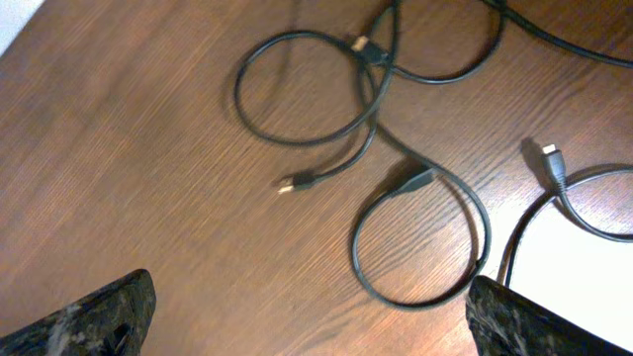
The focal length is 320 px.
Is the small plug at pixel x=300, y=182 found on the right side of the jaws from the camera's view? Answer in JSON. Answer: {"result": false}
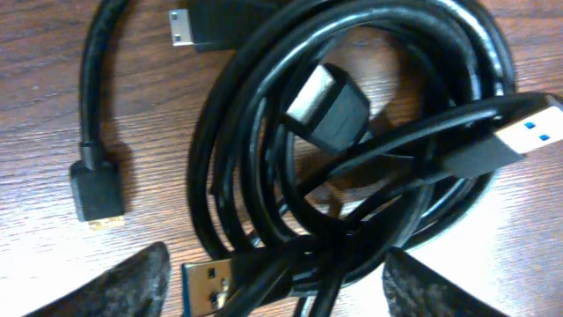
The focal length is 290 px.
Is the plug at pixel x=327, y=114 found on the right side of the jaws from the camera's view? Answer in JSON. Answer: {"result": true}
